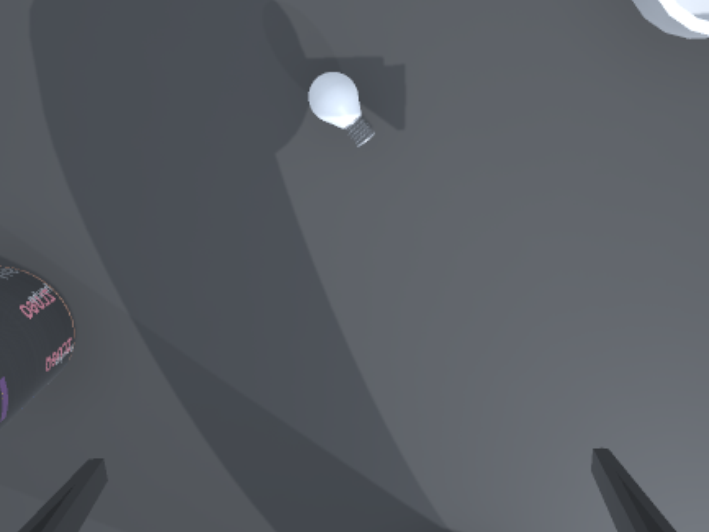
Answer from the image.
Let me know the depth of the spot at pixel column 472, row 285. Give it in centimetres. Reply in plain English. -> Measured from the camera, the spot at pixel column 472, row 285 is 39 cm away.
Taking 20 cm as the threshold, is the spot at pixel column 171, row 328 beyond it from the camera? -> yes
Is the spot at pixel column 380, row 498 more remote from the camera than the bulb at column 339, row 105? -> yes
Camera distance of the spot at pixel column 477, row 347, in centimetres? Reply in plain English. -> The camera is separated from the spot at pixel column 477, row 347 by 40 cm.
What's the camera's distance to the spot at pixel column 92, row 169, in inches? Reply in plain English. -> The estimated depth of the spot at pixel column 92, row 169 from the camera is 15 in.
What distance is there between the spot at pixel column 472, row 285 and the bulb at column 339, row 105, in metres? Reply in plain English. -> The straight-line distance between the spot at pixel column 472, row 285 and the bulb at column 339, row 105 is 0.13 m.
